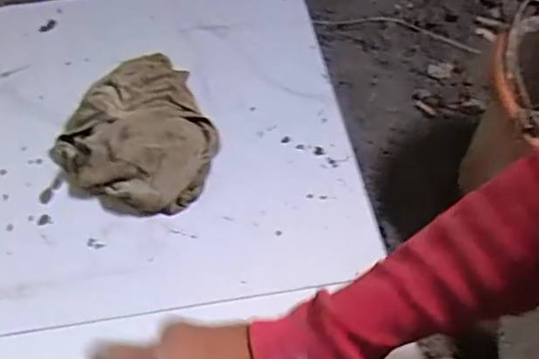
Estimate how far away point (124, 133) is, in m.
0.61
